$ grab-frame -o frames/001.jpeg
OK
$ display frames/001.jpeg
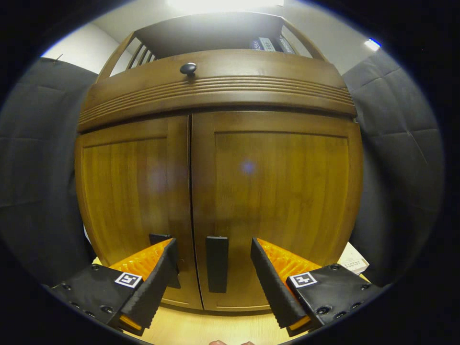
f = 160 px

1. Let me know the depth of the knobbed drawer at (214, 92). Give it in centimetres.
Roughly 19.5 centimeters from the viewpoint.
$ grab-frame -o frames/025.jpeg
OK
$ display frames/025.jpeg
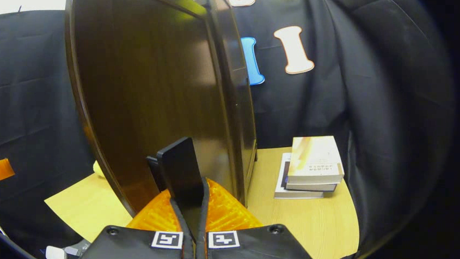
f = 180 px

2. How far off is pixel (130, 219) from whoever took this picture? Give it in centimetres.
The camera is 43.4 centimeters from pixel (130, 219).
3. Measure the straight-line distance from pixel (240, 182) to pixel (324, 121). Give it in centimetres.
Straight line: 75.8 centimeters.
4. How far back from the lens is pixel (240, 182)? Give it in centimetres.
Maybe 39.7 centimeters.
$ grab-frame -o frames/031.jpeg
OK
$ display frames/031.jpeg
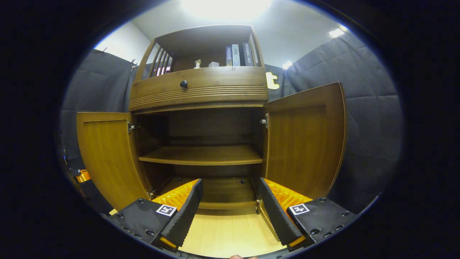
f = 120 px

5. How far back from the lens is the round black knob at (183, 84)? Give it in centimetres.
Depth: 33.0 centimeters.
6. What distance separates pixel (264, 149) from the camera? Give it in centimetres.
Roughly 38.9 centimeters from the viewpoint.
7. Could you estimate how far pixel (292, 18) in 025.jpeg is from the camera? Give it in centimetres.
I'd say 79.1 centimeters.
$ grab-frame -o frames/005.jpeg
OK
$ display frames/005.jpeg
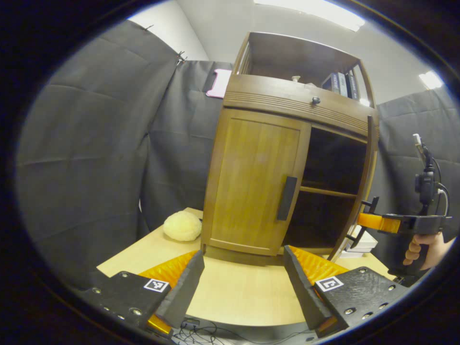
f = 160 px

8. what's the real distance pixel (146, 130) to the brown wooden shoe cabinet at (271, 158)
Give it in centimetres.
It's about 76.9 centimeters.
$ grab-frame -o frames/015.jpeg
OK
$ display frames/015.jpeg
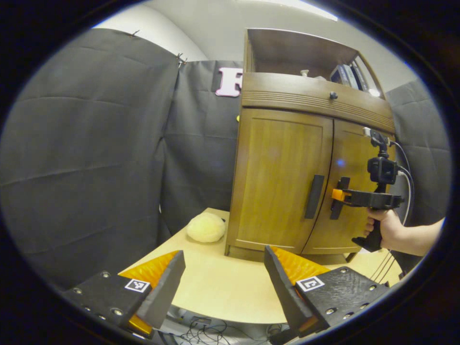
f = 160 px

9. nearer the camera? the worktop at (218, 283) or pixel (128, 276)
The closer one is pixel (128, 276).
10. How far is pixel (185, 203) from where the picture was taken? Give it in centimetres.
It's roughly 100.8 centimeters from the lens.
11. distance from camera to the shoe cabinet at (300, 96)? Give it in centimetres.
Depth: 32.0 centimeters.
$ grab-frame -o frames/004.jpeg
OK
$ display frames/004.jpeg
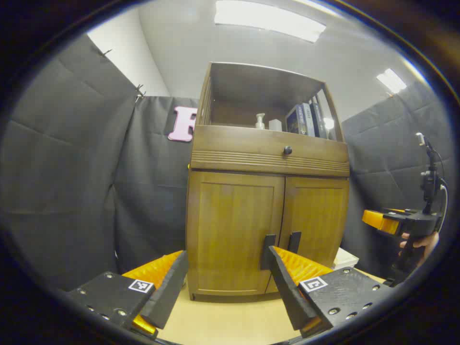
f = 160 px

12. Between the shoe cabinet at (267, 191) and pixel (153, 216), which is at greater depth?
It would be pixel (153, 216).
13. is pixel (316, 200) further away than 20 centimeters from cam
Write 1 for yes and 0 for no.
1
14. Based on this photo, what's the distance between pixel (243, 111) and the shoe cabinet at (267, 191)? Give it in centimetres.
roughly 56.6 centimeters
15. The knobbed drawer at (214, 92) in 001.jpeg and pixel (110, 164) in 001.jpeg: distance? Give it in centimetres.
It comes to 22.0 centimeters.
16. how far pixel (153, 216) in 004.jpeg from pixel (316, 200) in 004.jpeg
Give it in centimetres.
84.0 centimeters
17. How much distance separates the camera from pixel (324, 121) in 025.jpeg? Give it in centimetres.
Roughly 91.3 centimeters from the viewpoint.
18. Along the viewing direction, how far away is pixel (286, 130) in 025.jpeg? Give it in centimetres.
Looks like 98.9 centimeters.
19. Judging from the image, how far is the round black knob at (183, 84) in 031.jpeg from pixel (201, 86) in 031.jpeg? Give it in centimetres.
Straight line: 6.3 centimeters.
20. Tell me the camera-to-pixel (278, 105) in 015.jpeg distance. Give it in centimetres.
It's roughly 33.3 centimeters from the lens.
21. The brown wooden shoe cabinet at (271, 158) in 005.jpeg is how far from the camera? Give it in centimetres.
Roughly 40.2 centimeters from the viewpoint.
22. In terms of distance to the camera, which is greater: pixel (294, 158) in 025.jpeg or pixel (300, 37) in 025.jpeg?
Pixel (300, 37) in 025.jpeg is further away.
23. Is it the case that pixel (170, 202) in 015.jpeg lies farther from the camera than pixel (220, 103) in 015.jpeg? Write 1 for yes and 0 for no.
1
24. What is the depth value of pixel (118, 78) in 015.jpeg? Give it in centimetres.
52.4 centimeters from the camera.
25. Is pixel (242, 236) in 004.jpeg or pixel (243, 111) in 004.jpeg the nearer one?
Pixel (242, 236) in 004.jpeg is nearer.
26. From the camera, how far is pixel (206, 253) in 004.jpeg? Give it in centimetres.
About 35.2 centimeters from the camera.
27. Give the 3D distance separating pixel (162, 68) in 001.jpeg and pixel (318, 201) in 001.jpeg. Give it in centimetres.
Estimated: 36.5 centimeters.
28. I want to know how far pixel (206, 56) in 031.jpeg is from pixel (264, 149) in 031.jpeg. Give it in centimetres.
It's about 73.4 centimeters.
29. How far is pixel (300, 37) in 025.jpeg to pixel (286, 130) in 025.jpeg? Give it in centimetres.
That's roughly 61.0 centimeters.
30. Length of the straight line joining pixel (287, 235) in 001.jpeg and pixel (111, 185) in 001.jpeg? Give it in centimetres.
Estimated: 30.5 centimeters.
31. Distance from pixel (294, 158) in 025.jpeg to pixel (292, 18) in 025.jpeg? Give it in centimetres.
Around 87.6 centimeters, point to point.
